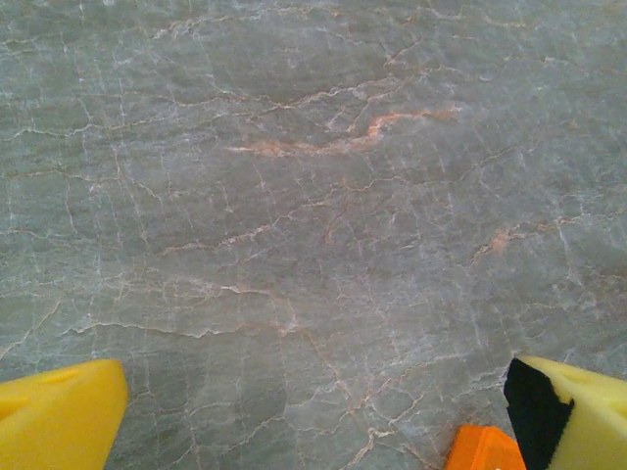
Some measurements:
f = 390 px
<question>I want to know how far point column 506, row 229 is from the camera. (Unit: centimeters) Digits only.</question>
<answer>26.5</answer>
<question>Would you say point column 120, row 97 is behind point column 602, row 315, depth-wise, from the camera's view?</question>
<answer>no</answer>
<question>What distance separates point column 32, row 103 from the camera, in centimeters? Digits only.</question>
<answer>18.9</answer>
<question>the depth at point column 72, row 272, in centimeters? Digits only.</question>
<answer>17.1</answer>
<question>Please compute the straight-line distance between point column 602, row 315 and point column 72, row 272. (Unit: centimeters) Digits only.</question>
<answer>33.0</answer>
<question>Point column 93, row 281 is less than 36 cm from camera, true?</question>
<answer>yes</answer>
